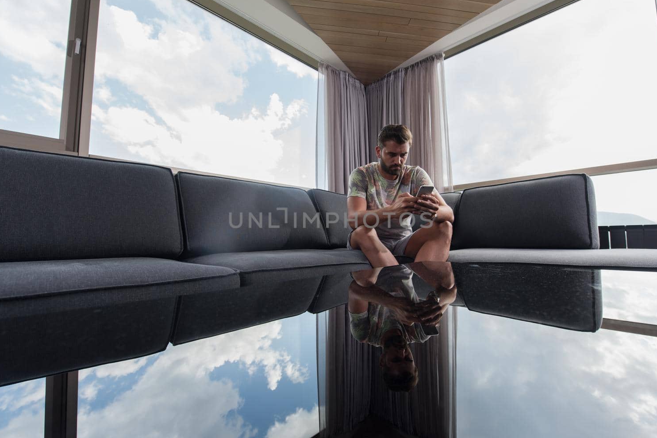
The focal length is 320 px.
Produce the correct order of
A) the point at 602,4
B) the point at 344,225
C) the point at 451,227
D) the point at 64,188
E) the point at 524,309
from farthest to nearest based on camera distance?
the point at 602,4
the point at 344,225
the point at 451,227
the point at 64,188
the point at 524,309

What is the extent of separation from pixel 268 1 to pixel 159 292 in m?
2.96

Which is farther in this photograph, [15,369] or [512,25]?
[512,25]

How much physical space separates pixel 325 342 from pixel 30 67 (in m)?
2.61

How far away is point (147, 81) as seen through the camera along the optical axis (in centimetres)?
246

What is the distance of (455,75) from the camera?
11.4ft

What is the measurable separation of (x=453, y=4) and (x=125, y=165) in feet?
9.26

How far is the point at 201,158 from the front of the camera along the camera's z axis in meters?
2.75

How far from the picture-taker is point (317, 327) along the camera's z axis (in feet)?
1.09

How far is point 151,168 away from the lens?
54.8 inches

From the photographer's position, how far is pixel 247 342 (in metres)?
0.28

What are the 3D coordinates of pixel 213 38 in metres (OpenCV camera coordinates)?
(-1.05, -1.65, 2.88)

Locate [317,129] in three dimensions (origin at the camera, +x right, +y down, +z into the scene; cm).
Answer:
(-12, -102, 359)

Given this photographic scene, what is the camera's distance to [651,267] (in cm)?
100

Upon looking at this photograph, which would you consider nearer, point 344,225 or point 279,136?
point 344,225

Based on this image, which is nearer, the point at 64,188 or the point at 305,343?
the point at 305,343

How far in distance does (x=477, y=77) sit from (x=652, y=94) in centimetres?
140

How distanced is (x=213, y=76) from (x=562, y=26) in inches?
124

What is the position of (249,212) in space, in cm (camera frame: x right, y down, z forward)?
(-41, -3, 164)

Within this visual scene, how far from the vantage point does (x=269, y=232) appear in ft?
5.50

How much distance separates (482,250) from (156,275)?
1.48 meters

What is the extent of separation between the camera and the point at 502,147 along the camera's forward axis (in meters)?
3.09

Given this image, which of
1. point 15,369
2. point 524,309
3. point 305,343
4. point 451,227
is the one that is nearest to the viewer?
point 15,369
